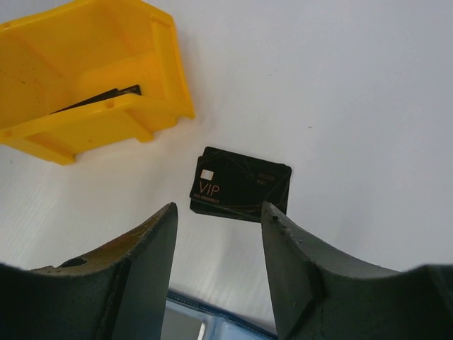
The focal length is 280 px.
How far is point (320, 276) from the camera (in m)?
0.062
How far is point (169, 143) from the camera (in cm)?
28.5
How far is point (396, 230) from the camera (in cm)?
23.4
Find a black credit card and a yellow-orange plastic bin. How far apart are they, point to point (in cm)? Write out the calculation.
Black credit card: pixel (233, 183), depth ≈ 26.3 cm
Yellow-orange plastic bin: pixel (65, 54), depth ≈ 29.1 cm
Difference in the image plane ≈ 22.5 cm
Depth difference = 29.1 - 26.3 = 2.8 cm
Straight-line distance = √(difference in the image plane² + depth difference²) = √(22.5² + 2.8²) = 22.7 cm
